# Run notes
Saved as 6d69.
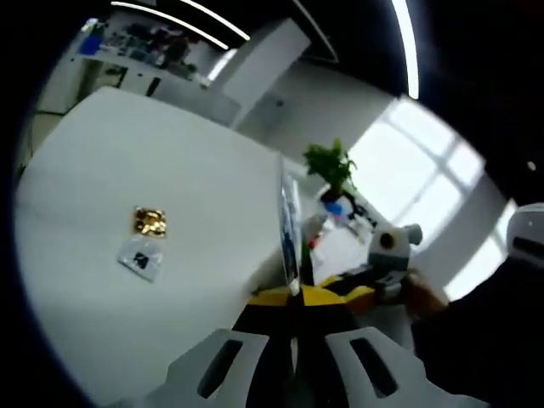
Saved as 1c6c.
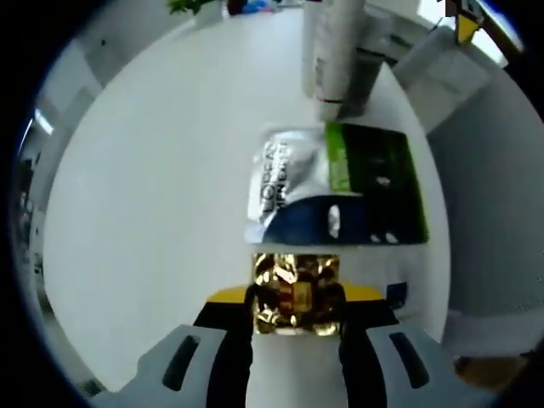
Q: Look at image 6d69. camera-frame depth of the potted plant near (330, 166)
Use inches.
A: Around 41.7 in
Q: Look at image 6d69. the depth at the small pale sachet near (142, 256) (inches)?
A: Around 7.4 in
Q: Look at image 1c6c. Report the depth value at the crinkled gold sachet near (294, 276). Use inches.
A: Around 4.9 in
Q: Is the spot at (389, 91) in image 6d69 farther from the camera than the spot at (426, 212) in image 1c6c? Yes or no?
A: Yes
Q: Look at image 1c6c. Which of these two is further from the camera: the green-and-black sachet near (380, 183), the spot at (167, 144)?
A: The spot at (167, 144)
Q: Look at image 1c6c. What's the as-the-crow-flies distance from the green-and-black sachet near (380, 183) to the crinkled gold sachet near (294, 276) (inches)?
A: Around 4.1 in
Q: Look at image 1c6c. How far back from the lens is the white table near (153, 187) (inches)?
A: Around 5.9 in
